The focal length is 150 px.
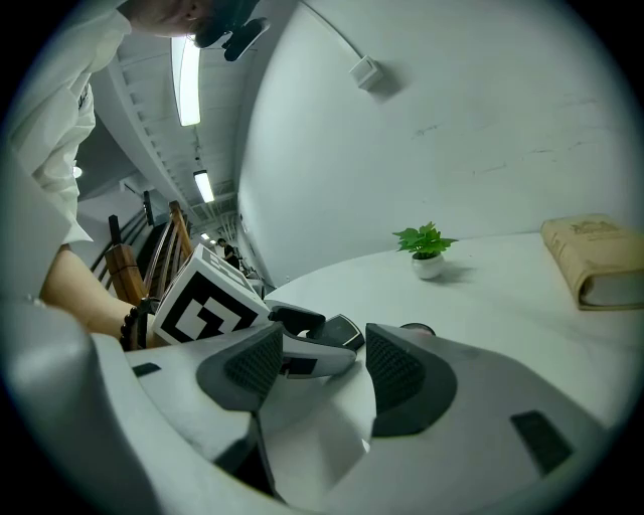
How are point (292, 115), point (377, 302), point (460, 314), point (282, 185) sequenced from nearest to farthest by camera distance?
point (460, 314) < point (377, 302) < point (292, 115) < point (282, 185)

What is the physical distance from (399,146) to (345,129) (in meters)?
0.245

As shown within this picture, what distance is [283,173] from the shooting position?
3.373 ft

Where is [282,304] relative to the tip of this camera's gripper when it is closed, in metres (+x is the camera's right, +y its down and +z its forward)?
(-0.056, 0.025, 0.104)

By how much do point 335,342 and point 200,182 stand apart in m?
3.000

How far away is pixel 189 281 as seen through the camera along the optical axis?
76 mm

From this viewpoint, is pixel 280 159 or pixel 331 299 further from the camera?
pixel 280 159

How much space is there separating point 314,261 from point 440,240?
3.141 feet

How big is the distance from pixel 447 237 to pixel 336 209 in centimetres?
49.1

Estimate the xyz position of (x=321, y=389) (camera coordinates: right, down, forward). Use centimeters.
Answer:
(-0.5, 14.9, 12.9)

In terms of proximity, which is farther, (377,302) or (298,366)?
(377,302)

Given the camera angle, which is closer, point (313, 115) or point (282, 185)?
point (313, 115)

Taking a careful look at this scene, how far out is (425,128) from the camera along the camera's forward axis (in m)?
0.303

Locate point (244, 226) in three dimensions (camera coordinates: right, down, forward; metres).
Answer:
(-2.053, -0.609, 3.529)

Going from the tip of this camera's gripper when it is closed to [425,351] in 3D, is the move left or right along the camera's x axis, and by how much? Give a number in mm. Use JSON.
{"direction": "right", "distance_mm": 49}

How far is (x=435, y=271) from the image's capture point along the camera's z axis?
23.2 centimetres

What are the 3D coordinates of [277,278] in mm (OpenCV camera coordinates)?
(-828, 463, 2504)

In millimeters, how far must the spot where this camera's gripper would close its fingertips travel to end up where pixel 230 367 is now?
68

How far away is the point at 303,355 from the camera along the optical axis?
0.119 metres

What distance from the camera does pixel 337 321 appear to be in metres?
0.207

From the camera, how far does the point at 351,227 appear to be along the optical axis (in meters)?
0.692

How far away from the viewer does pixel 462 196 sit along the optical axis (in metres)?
0.306

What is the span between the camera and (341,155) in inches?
22.46

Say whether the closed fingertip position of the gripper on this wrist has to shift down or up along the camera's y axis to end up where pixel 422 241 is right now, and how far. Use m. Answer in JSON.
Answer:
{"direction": "up", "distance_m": 0.068}

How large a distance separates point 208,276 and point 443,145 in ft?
1.724

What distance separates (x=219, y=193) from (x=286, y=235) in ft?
9.759

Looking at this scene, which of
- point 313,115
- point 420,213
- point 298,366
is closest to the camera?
point 298,366
